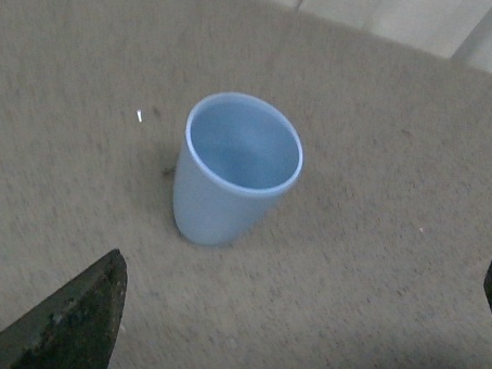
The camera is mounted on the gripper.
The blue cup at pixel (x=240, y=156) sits 239 mm from the gripper's fingertips.
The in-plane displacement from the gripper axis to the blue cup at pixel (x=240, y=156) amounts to 28 mm to the left and 79 mm down.
